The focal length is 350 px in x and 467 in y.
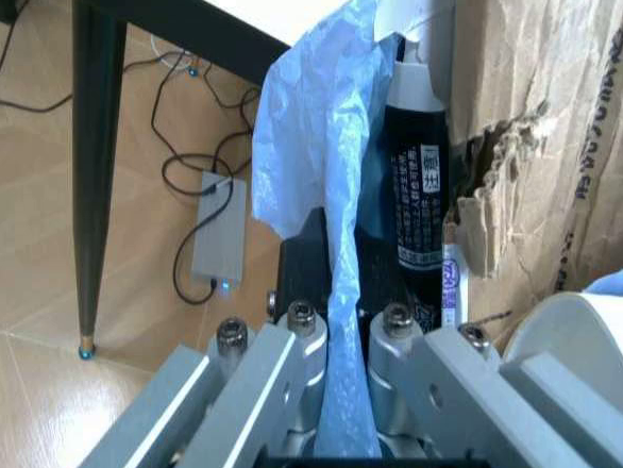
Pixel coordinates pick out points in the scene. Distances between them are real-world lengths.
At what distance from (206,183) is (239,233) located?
0.504 ft

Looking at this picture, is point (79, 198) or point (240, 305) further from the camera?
point (240, 305)

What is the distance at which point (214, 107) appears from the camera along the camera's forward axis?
1148 mm

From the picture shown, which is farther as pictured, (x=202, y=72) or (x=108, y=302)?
(x=202, y=72)

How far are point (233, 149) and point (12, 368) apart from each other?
69.9 cm

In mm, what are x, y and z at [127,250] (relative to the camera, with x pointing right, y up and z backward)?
(-472, -32, -861)

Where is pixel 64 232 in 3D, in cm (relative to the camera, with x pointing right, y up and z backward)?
(-60.9, 0.3, -81.9)

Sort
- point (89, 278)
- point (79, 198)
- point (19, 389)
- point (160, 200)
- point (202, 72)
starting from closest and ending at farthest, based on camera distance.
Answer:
point (79, 198) → point (89, 278) → point (19, 389) → point (160, 200) → point (202, 72)

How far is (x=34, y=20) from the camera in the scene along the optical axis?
101.0 centimetres

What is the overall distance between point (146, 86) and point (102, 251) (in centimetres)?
69.4

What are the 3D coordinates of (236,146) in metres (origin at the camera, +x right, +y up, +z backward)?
(-0.247, 0.216, -1.123)

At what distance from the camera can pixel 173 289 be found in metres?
0.870

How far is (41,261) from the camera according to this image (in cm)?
77.7

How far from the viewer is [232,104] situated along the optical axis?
1.185 meters

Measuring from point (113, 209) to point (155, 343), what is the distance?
30.2 centimetres

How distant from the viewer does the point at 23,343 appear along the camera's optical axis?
705mm

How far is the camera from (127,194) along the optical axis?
91.8cm

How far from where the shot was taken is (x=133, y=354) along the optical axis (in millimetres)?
778

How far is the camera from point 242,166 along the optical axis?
109.9 centimetres

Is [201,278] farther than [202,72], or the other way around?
[202,72]

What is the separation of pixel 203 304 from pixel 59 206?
1.330 feet

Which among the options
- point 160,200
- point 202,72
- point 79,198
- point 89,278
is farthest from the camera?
point 202,72

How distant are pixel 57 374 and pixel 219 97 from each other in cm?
77.6
